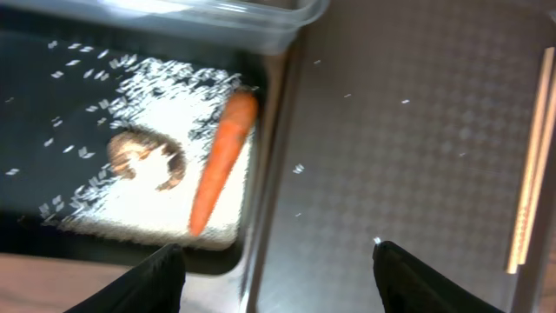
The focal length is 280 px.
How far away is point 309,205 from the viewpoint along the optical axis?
273 millimetres

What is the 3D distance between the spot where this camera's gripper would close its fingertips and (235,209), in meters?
0.175

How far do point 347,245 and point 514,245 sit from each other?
0.600 ft

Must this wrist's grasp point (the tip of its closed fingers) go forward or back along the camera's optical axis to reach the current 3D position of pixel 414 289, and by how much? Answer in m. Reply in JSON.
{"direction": "back", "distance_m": 0.026}

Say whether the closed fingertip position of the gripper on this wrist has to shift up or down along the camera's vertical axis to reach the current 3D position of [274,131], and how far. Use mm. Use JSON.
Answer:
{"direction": "up", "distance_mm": 57}

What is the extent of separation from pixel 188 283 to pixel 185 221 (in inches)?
2.45

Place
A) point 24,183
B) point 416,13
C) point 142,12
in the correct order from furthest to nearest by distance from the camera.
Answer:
1. point 416,13
2. point 24,183
3. point 142,12

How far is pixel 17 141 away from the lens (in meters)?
0.245

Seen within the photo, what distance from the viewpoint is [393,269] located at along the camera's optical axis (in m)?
0.081

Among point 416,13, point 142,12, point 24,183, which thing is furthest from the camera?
point 416,13

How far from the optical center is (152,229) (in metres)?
0.257

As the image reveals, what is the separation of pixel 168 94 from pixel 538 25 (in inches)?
14.98

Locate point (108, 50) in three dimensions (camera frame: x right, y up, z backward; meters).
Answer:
(-0.154, 0.095, -0.250)

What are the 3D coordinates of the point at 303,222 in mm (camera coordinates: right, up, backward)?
(23, -63, -273)

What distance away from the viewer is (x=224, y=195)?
0.263 metres

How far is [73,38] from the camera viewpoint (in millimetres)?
246

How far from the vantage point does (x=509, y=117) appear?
29.3 cm

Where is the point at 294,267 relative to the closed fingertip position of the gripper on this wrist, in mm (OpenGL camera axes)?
(14, -73, -178)

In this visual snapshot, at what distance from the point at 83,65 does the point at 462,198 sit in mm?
387

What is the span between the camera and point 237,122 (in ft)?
0.767

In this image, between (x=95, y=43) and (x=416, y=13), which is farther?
(x=416, y=13)

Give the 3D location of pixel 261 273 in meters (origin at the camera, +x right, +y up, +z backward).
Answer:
(-0.018, -0.112, -0.270)

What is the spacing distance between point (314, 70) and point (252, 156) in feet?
0.330

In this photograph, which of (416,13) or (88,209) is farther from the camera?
(416,13)

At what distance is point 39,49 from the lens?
9.64 inches

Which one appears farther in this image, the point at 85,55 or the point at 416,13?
the point at 416,13

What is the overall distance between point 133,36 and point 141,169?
0.116 metres
